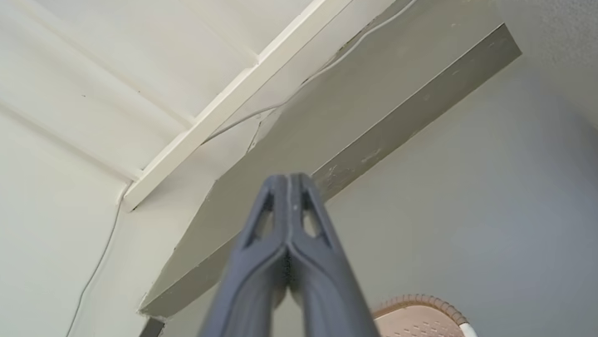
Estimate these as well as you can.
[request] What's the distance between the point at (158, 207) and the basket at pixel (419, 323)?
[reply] 69.7 cm.
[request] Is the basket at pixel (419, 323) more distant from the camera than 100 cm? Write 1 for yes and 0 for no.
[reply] 0
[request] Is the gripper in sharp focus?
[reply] No, it's somewhat blurry.
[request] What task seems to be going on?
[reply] Unclear; the gripper is closed and idle.
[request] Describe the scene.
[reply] A closed grey gripper points up into a room with pale walls and a white ceiling crossed by a white beam. A wide grey ledge or beam runs diagonally behind it, with a thin cable near the ceiling. At the bottom edge, part of a pinkish object with a braided-looking rim and small holes is visible.
